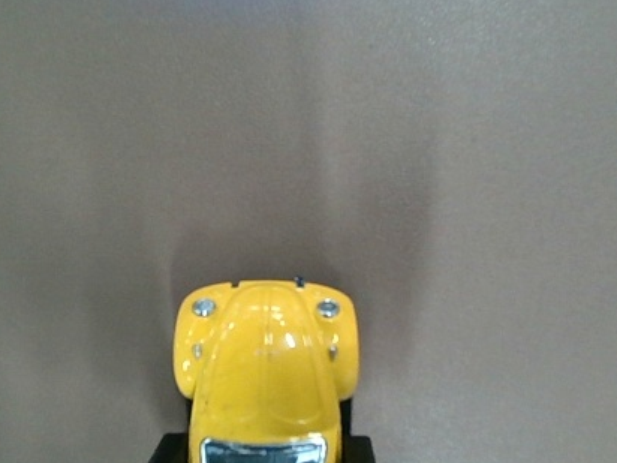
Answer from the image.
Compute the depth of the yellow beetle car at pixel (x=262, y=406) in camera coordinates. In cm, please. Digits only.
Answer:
12.8
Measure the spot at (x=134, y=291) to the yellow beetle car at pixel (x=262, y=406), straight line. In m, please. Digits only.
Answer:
0.051
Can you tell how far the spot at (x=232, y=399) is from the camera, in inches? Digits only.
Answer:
5.1
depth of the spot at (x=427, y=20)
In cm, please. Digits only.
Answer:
14.5
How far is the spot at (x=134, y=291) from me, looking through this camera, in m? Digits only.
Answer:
0.155
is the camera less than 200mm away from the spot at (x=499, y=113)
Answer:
Yes
